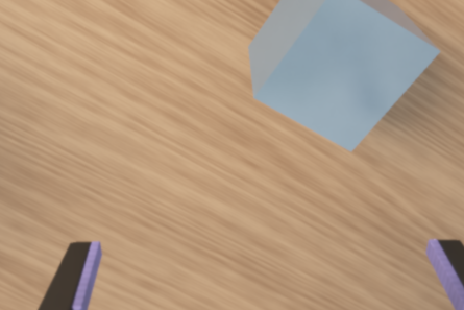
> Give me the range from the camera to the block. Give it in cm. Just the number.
13.0
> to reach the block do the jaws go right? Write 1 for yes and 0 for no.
1
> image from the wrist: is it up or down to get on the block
up
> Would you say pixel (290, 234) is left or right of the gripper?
right
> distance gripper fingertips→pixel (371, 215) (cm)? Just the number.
9.5
